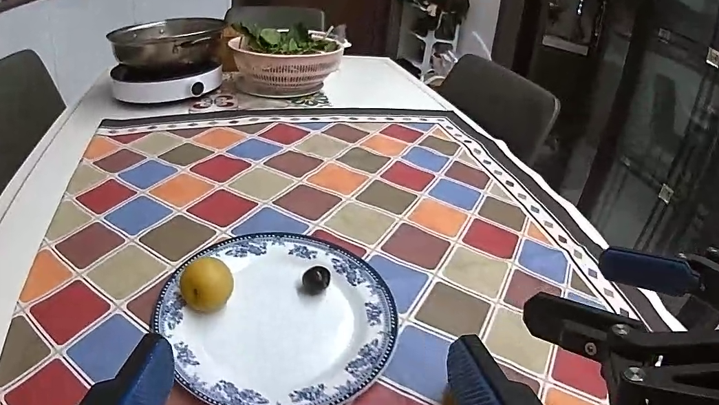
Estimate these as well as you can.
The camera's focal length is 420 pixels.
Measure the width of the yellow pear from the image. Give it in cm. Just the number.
4.9
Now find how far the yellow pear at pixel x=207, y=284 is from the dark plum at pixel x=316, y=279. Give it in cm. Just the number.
10.2
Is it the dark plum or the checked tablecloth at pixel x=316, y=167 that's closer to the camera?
dark plum
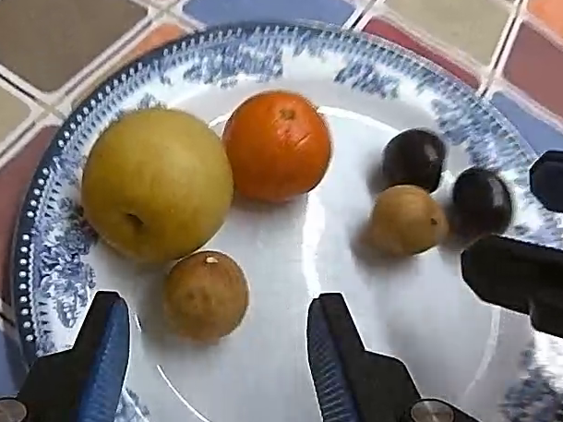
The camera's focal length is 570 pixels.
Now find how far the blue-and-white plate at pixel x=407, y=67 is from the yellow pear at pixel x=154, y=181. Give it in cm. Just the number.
14.2
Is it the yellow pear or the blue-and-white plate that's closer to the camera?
yellow pear
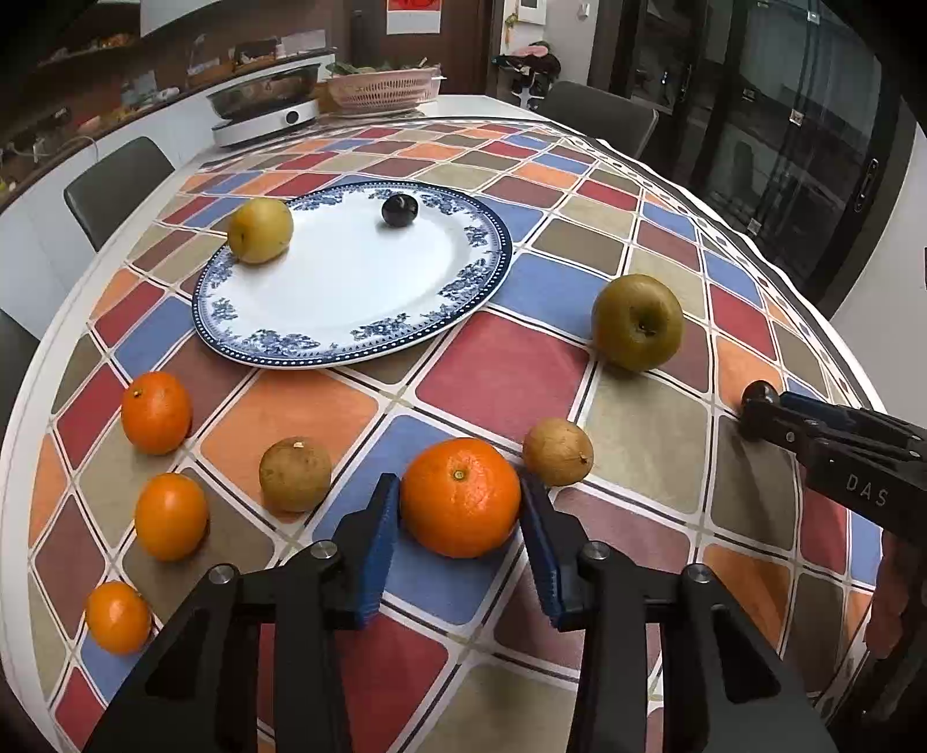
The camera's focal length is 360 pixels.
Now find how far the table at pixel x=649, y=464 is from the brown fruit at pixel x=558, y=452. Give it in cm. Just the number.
5.6
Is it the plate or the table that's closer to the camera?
table
